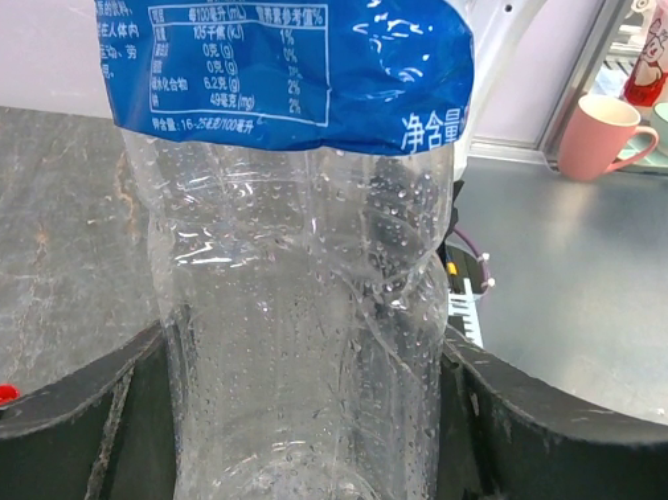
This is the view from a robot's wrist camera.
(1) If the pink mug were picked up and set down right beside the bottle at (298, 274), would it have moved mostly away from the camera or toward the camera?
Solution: Toward the camera.
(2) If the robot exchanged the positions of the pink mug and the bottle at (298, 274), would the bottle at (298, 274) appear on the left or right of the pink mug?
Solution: Right.
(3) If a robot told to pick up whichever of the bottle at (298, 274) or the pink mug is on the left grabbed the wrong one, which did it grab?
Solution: The pink mug.
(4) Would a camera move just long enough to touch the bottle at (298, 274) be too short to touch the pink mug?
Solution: Yes.
